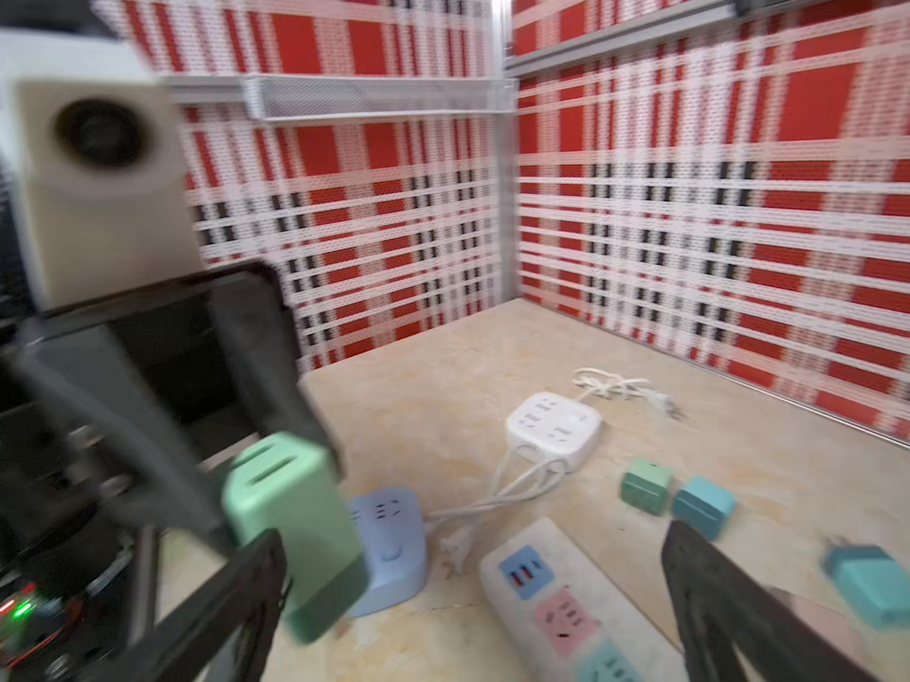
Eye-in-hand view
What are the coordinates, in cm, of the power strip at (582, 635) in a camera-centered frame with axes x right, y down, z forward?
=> 7.8, 19.8, 26.5
